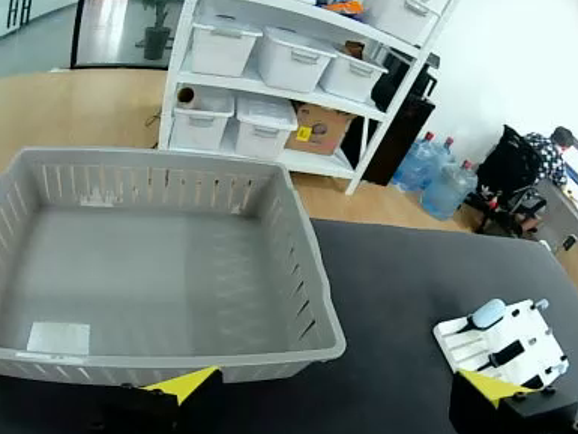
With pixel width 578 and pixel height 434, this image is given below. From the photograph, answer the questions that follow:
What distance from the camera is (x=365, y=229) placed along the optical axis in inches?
18.63

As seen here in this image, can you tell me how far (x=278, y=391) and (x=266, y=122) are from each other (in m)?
1.42

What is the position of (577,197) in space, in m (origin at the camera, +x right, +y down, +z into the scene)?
(2.351, -0.261, 1.815)

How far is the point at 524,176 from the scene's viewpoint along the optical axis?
5.781ft

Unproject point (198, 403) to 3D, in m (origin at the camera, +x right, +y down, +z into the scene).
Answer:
(-0.031, 0.057, 0.085)

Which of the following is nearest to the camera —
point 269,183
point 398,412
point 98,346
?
point 98,346

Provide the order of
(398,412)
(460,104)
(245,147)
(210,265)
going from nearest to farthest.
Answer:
(398,412), (210,265), (245,147), (460,104)

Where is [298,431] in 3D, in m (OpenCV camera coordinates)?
(0.002, 0.180, 0.224)

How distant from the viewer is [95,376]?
0.617 feet

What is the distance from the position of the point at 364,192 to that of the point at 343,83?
816 millimetres

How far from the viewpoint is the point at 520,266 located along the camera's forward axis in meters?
0.56

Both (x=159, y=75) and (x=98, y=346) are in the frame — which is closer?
(x=98, y=346)

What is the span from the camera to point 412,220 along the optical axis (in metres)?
2.03

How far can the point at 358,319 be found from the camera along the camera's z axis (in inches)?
13.33

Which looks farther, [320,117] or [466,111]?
[466,111]

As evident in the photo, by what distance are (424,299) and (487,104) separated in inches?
94.69

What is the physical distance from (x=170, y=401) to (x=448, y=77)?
2411 mm

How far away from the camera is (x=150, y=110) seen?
6.982ft

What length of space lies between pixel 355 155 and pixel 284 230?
176.9 cm

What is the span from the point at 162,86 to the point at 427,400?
114.53 inches

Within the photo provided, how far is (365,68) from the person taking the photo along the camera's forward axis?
1452 mm

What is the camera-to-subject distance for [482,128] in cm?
222.4

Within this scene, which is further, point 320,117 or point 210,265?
point 320,117
